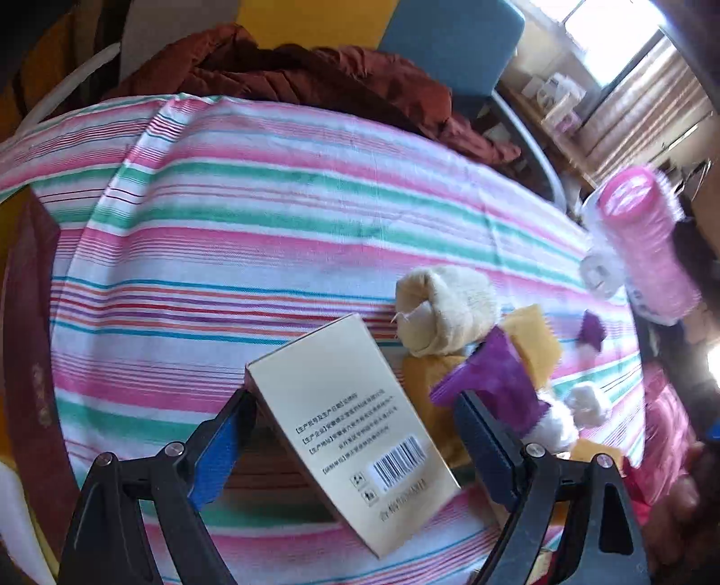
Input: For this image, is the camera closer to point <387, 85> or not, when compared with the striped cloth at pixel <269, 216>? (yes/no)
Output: no
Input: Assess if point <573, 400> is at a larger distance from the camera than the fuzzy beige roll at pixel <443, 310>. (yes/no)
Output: yes
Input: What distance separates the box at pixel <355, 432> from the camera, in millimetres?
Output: The depth is 98 millimetres.
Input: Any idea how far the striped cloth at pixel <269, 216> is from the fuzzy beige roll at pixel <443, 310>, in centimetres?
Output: Straight line: 13 centimetres.
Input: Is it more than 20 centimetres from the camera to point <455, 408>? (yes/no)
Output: no
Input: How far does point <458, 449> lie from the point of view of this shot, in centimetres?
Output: The depth is 14 centimetres.
